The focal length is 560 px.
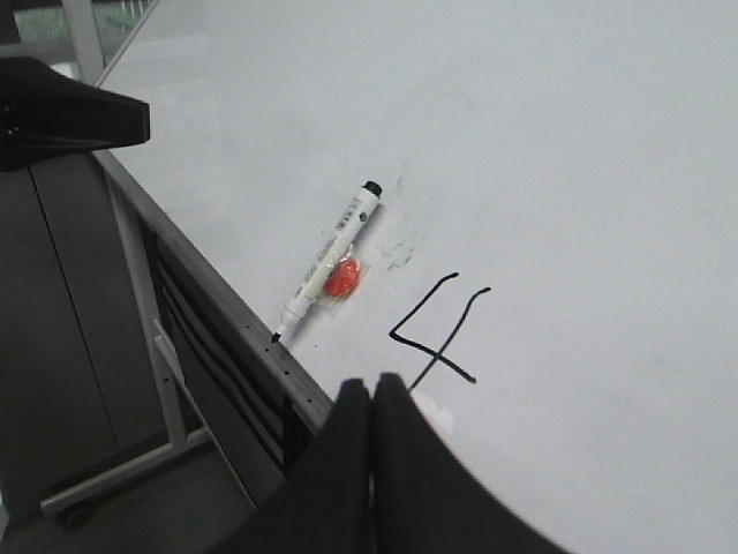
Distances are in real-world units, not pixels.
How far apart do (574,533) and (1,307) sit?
1029 millimetres

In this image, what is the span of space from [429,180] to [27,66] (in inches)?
9.54

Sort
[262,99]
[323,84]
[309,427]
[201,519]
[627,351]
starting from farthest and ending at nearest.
[201,519], [262,99], [323,84], [309,427], [627,351]

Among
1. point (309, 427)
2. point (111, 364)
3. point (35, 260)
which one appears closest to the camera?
point (309, 427)

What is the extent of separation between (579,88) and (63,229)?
0.91 m

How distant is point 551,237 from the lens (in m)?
0.32

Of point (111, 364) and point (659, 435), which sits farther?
point (111, 364)

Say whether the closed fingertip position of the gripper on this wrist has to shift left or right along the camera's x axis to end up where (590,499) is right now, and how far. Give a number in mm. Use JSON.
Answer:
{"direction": "right", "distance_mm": 97}

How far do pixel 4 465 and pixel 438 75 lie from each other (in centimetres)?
119.4

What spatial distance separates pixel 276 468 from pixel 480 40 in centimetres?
42.8

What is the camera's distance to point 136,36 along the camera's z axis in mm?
840

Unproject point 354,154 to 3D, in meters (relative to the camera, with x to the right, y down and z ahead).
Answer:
(-0.015, -0.088, 0.450)

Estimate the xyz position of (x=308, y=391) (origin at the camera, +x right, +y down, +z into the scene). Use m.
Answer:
(-0.043, 0.084, 0.376)

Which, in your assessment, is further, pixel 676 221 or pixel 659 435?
pixel 676 221

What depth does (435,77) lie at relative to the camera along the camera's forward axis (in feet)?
1.40

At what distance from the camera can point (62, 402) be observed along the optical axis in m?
1.14

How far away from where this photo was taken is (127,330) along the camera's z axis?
1145mm

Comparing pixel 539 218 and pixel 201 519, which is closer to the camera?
pixel 539 218

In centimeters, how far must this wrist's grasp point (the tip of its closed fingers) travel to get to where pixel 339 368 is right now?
25.8

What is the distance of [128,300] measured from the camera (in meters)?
1.11

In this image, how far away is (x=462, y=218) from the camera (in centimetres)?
36.1

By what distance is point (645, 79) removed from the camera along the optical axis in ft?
1.05

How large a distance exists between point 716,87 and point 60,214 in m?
0.97

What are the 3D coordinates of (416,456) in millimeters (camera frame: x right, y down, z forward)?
(6, 27, 81)

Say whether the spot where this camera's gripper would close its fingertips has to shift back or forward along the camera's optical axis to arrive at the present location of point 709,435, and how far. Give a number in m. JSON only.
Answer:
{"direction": "forward", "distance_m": 0.122}

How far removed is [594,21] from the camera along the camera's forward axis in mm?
358

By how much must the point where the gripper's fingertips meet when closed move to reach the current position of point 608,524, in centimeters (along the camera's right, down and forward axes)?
(10.1, 8.1, 13.0)
